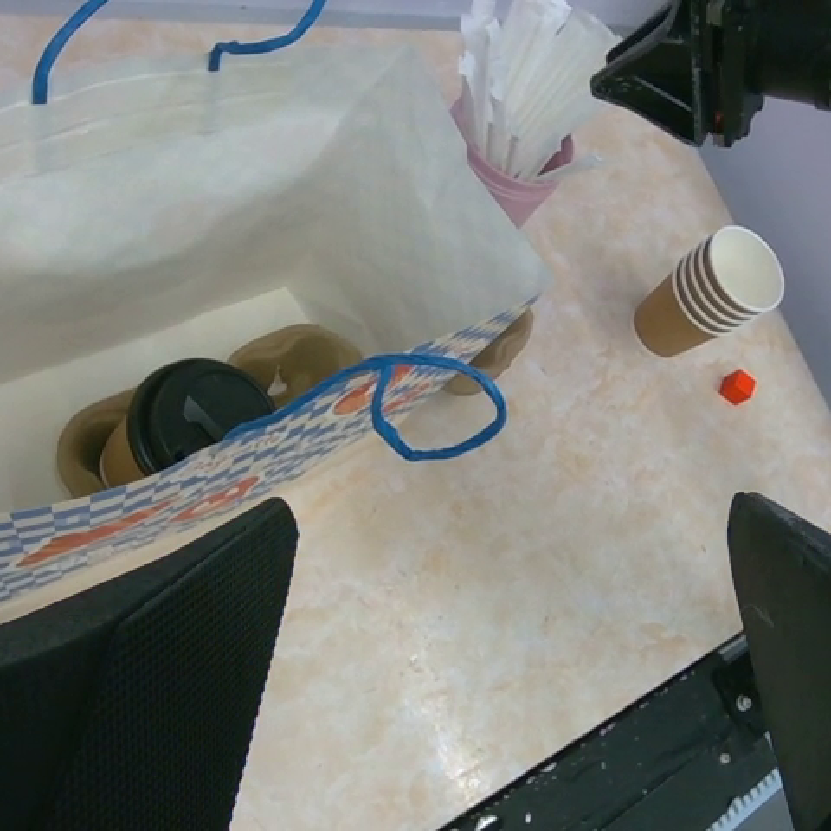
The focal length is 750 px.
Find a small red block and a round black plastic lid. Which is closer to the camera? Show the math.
Small red block: at (734, 390), depth ≈ 81.3 cm
Round black plastic lid: at (199, 397), depth ≈ 42.4 cm
Depths: 42.4 < 81.3
Answer: round black plastic lid
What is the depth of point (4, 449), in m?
0.48
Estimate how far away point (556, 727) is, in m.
0.60
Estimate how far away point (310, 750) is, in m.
0.51
